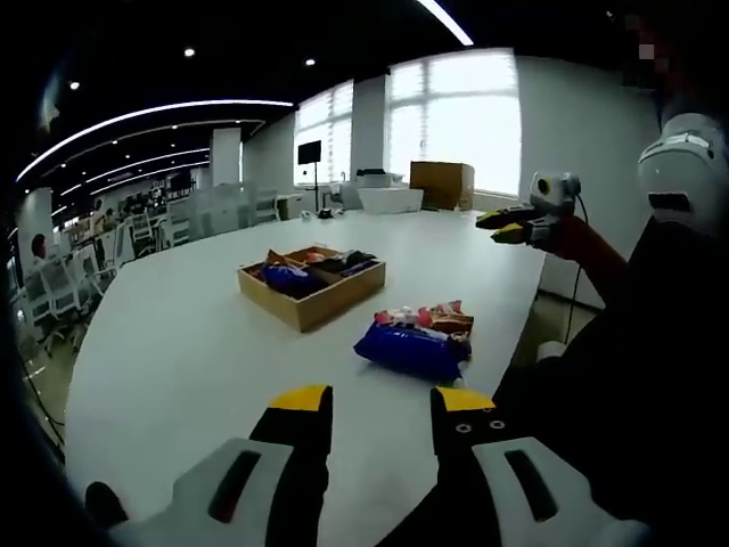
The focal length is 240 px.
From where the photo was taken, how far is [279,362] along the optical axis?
0.251 m

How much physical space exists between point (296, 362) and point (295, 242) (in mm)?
571

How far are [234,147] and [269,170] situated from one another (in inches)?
42.91

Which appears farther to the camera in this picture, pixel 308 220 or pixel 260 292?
pixel 308 220

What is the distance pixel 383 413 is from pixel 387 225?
910 mm

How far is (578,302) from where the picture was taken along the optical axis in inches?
69.24

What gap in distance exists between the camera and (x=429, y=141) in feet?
7.968

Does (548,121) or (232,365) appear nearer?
(232,365)

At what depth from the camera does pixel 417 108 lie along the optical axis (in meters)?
2.364

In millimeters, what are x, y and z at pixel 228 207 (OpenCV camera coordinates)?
(-874, -401, 1156)

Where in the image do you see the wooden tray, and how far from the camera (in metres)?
(311,285), 0.367 metres

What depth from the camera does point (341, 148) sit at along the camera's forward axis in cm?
331.8

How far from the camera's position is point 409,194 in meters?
1.459

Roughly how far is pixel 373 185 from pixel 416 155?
2.371 feet

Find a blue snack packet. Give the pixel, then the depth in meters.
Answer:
(410,348), 0.235 meters

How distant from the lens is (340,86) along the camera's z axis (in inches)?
115.00

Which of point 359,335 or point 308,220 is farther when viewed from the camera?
point 308,220

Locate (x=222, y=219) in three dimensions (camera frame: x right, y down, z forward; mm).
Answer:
(-901, -332, 1145)

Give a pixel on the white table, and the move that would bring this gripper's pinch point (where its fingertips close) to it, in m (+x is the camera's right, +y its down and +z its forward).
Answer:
(205, 343), offset (-0.240, 0.043, 0.138)

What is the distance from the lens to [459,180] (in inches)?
64.70
